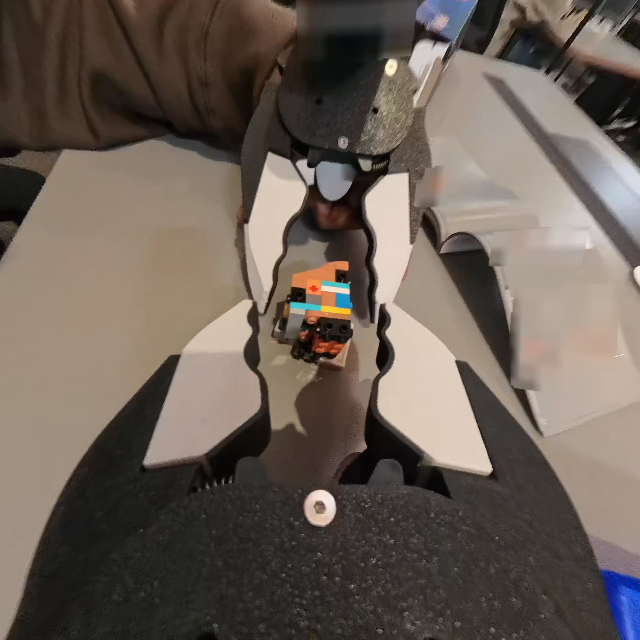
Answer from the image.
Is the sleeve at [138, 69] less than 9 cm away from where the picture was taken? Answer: nope
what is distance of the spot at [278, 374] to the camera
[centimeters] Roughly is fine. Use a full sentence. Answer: The camera sees the spot at [278, 374] at a depth of 17 cm.
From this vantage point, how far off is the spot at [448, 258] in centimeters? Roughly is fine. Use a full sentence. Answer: The spot at [448, 258] has a depth from the camera of 25 cm.
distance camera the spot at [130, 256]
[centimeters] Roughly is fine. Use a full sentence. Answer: The camera is separated from the spot at [130, 256] by 19 cm.
